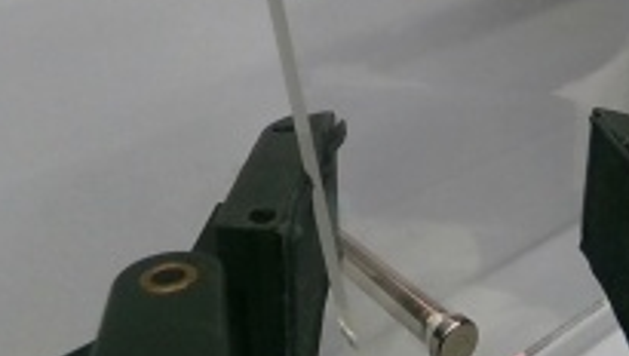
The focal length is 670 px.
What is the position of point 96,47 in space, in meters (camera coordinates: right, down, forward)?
(-0.051, -0.031, 0.162)

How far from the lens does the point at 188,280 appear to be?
0.068m

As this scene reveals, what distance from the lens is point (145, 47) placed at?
0.540 feet

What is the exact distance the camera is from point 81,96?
0.510ft

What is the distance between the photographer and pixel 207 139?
155mm

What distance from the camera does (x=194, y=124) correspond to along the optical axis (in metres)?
0.156

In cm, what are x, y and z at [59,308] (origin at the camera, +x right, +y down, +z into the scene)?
(-4.7, 2.4, 13.3)

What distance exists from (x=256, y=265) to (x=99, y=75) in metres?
0.101

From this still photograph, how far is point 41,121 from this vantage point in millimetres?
151

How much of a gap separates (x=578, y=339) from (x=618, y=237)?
6.9cm

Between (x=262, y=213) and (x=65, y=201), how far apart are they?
0.263ft

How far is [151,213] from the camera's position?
14.5cm

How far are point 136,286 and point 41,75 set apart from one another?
10.5 centimetres

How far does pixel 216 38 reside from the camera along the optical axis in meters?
0.169
